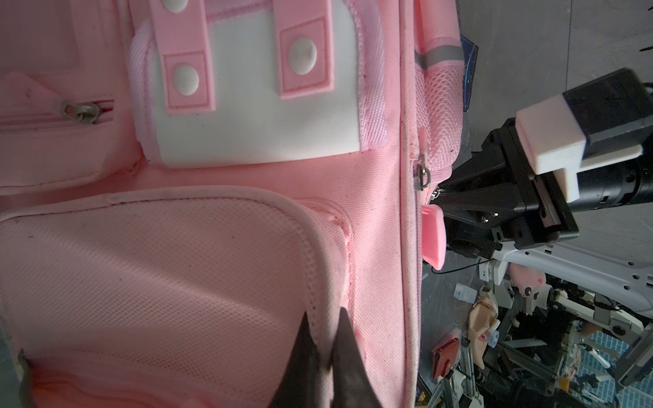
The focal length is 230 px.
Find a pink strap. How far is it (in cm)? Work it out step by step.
Pixel: (178, 16)
Edge pixels: (160, 58), (210, 51)
Size in pixels = √((210 − 160)² + (58 − 51)²) = 50 px
Physical size ≈ 2.2 cm
Depth = focal length × physical size ÷ size in pixels = 230 × 2.2 ÷ 50 = 10.1 cm
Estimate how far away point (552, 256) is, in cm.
36.5
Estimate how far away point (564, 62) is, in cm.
49.2
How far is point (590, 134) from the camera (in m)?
0.114
